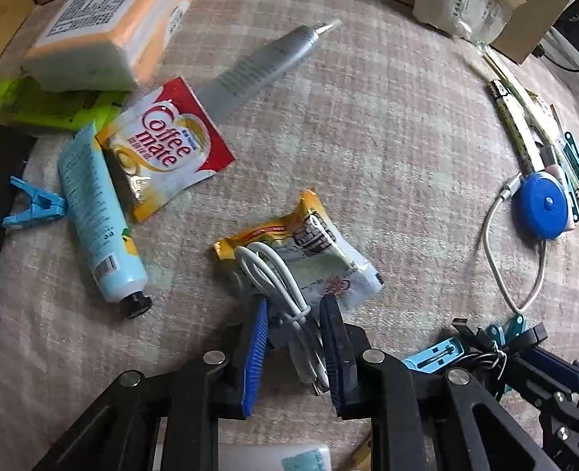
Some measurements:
Is point (507, 213) more distant from the camera than 6.9 centimeters? Answer in JSON. Answer: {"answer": true}
distance from camera to point (307, 271)? In centimetres, please. No need to be exact. Answer in JSON. Answer: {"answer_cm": 12}
What distance is there between point (307, 271) and point (314, 386)? In centimetres, please. No need to be exact. Answer in JSON. Answer: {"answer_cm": 6}
Say how far point (196, 126) is from point (94, 364). In centimetres, please. No need to be exact. Answer in JSON. Answer: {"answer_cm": 14}
Point (196, 126) is how far from the camera? In centimetres, please. No need to be exact. Answer in JSON. Answer: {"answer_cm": 13}
distance from point (507, 213) to point (288, 87)? In centimetres, please. No need to be exact. Answer in JSON. Answer: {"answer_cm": 16}
